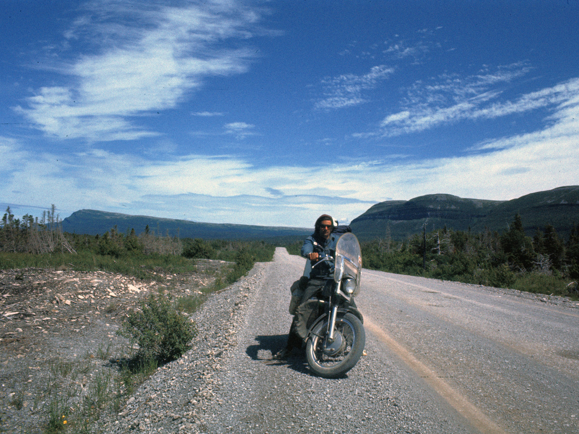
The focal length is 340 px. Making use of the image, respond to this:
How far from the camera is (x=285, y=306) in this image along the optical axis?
9.12 meters

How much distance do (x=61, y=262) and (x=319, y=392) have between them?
16.2 meters

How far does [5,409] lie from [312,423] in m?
4.65

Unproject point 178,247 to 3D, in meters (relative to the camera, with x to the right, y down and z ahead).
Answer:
(-22.08, 6.10, 68.17)

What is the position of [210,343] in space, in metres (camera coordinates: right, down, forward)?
(-1.39, 2.24, 6.04)

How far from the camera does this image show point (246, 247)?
5210 centimetres

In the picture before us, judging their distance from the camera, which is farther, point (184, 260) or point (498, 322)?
point (184, 260)

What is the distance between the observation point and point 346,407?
341 centimetres

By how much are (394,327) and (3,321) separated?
9.18m

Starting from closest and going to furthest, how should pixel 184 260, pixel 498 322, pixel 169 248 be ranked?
pixel 498 322
pixel 184 260
pixel 169 248

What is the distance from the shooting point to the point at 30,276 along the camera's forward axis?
39.6ft

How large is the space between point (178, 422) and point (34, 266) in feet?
47.6

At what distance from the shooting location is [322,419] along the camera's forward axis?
3.17 metres

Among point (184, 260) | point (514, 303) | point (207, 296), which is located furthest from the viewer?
point (184, 260)

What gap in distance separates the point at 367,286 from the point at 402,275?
8.80 meters

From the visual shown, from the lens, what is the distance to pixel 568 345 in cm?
566

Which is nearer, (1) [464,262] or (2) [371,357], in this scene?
(2) [371,357]

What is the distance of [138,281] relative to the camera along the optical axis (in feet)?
54.1

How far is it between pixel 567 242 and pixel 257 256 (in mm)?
56947

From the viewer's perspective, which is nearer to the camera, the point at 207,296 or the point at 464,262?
the point at 207,296

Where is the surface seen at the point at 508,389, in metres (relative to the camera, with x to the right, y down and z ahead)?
(2.45, 1.94, 3.82)

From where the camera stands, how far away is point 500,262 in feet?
83.8

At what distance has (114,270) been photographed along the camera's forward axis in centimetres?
1709
